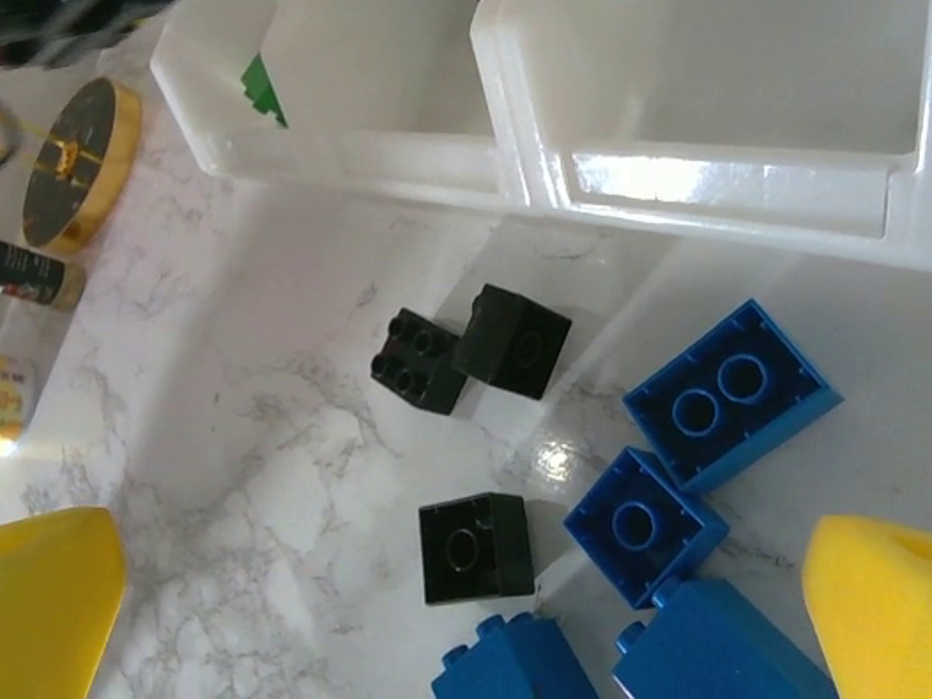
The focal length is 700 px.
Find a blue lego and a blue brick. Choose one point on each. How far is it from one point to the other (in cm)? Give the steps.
Blue lego: pixel (646, 531), depth: about 20.0 cm
Blue brick: pixel (740, 390), depth: about 19.3 cm
Offset across the image: about 4.8 cm
Depth offset = 20.0 - 19.3 = 0.7 cm
Distance = sqrt(offset across the image^2 + depth offset^2) = sqrt(4.8^2 + 0.7^2) = 4.9 cm
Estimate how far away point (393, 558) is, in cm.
27.1
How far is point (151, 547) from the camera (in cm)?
37.3
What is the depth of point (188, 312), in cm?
42.2
